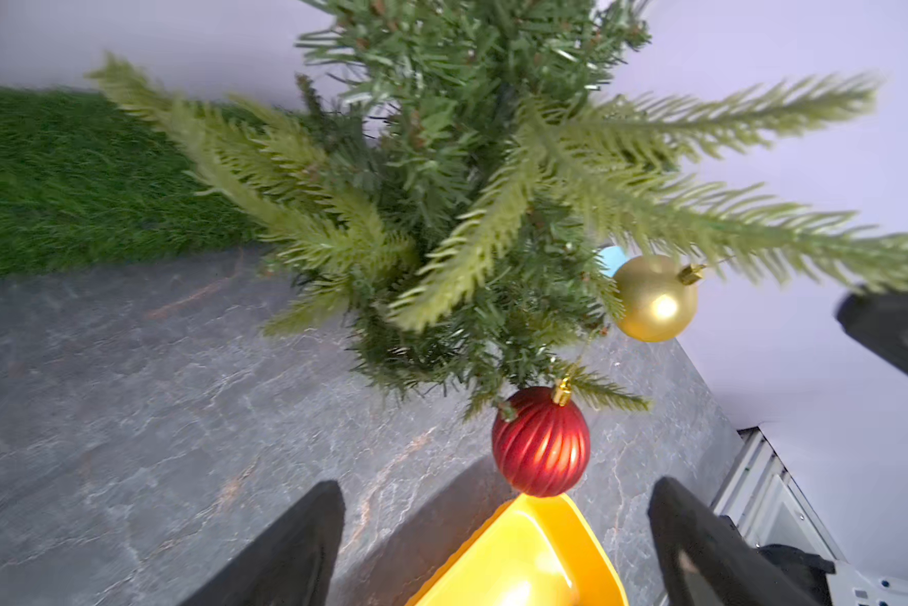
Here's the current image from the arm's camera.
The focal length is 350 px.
**Which direction, right or left, in the camera's frame, would you tell someone to slide the gold ornament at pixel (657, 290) so it sits level with the gripper side to side?**
Left.

**After mirroring the image top-to-bottom, is the gold ornament on the left or right side?**
Right.

**If paint floods the photo upward from the bottom, does the gold ornament stay clear of it longer than the red ball?**
Yes.

